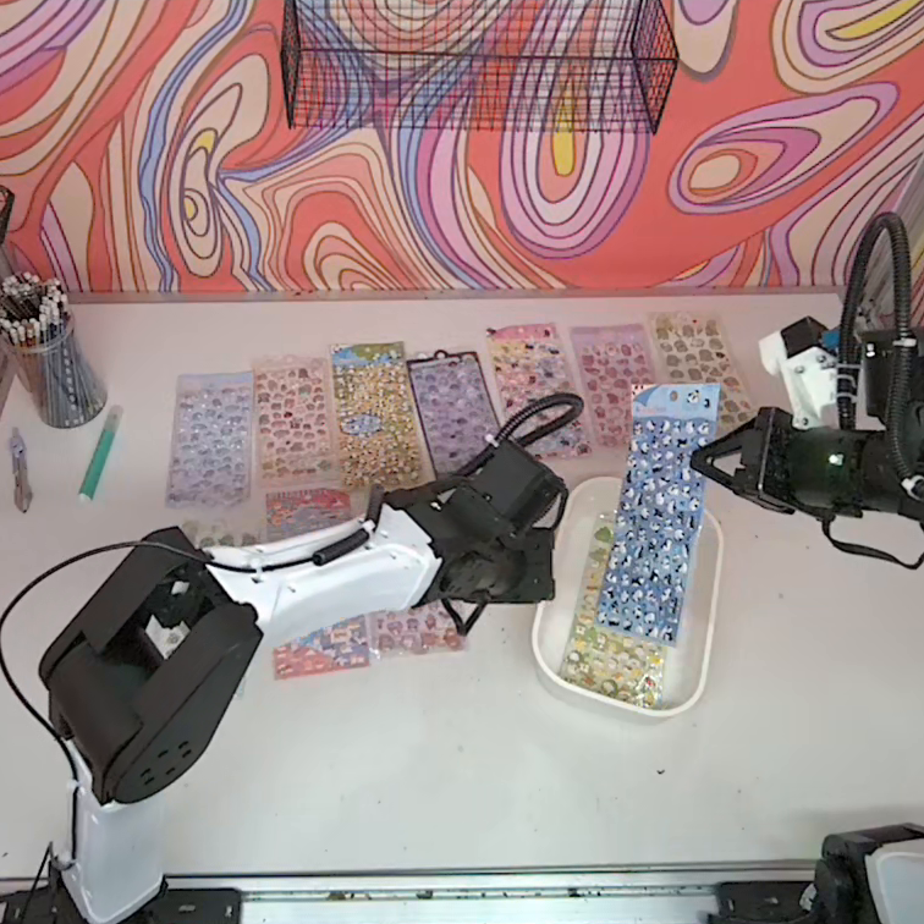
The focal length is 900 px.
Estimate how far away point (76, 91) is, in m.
1.029
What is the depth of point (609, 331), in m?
1.187
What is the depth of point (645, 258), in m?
1.229
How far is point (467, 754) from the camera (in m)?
0.851
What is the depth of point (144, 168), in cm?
111.3
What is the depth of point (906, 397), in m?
0.560
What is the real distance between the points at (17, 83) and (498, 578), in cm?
76.7
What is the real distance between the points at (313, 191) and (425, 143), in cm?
15.6
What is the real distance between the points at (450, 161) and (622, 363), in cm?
33.6
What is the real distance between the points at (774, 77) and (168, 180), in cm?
73.7
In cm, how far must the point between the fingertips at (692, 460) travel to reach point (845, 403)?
13.0
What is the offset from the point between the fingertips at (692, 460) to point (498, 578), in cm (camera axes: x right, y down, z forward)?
-16.1, 10.1, 1.2
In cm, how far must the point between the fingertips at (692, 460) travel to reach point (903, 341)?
22.1
